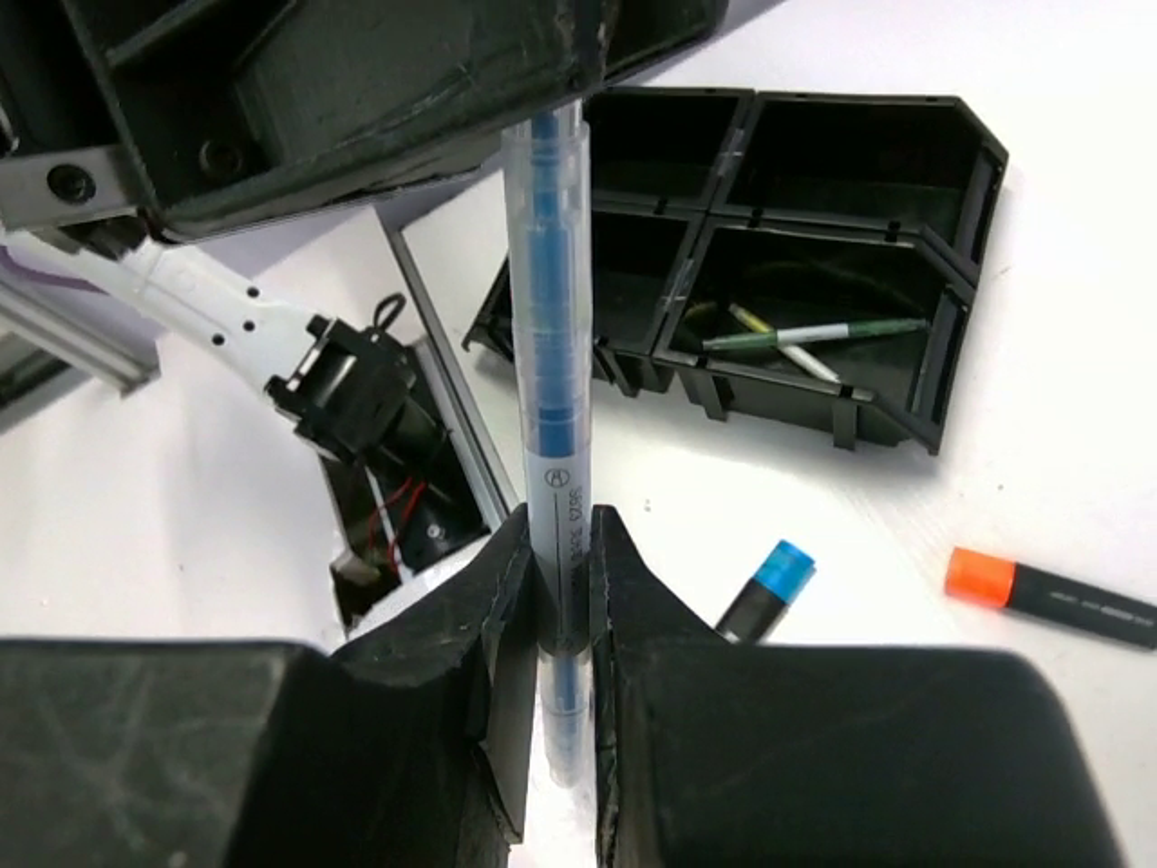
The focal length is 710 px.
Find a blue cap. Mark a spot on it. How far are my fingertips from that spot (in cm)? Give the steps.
Where the fingertips would meet: at (566, 520), depth ≈ 14.9 cm
Blue cap: at (789, 568), depth ≈ 43.6 cm
Forward = object depth - fingertip depth = 43.6 - 14.9 = 28.7 cm
Right of the fingertips ≈ 12.6 cm
Down from the fingertips ≈ 6.7 cm
Distance = √(forward² + right² + down²) = √(28.7² + 12.6² + 6.7²) = 32.1 cm
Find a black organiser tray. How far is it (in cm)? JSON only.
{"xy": [825, 181], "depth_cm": 56.9}
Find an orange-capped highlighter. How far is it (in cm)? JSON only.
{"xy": [986, 579], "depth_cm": 39.9}
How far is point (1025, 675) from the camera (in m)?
0.03
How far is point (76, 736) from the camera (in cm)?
3.1
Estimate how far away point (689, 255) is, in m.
0.48
